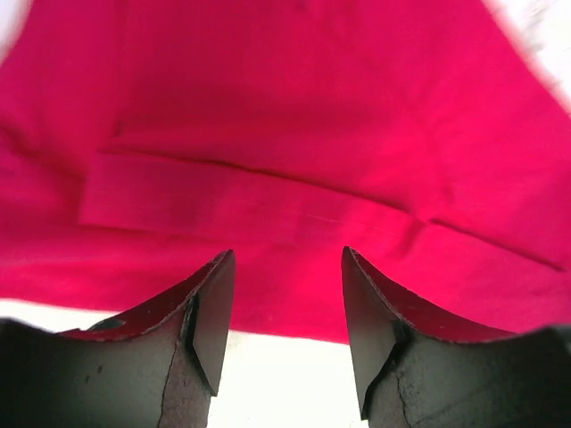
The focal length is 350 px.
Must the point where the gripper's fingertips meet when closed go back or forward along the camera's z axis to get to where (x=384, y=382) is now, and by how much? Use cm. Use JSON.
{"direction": "back", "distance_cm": 6.7}

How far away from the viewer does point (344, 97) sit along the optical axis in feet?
0.64

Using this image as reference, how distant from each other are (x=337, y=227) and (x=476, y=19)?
5.93 inches

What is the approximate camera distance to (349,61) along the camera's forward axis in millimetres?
187

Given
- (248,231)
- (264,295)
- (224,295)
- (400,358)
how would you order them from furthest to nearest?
(264,295), (248,231), (224,295), (400,358)

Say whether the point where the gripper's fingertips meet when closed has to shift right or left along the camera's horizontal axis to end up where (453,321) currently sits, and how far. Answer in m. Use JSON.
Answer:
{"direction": "right", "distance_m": 0.037}

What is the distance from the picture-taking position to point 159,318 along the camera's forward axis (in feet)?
0.26

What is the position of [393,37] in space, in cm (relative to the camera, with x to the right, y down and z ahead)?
(5.6, -9.7, 18.8)

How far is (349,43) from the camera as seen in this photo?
0.598 ft

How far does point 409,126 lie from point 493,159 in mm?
87

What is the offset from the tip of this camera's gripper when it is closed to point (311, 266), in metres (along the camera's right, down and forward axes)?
(0.016, 0.015, 0.082)

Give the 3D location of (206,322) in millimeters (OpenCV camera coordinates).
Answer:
(-24, 30, 98)

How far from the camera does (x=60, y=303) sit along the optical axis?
0.577ft

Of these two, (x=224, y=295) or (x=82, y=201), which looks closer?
(x=224, y=295)

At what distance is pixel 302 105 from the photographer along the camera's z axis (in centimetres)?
18.7

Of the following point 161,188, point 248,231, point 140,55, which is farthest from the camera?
point 248,231

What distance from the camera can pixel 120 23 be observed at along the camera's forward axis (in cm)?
14.2

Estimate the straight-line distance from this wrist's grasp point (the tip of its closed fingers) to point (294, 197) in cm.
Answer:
6.6

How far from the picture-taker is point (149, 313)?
0.272 feet

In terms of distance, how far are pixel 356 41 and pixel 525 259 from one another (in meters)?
0.25

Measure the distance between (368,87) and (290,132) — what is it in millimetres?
52

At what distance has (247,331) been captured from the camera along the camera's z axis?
9.16 inches

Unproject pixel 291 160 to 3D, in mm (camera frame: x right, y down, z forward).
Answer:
(1, -31, 198)

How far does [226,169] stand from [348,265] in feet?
0.29

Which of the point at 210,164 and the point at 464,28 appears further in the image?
the point at 464,28

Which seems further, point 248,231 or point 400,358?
point 248,231
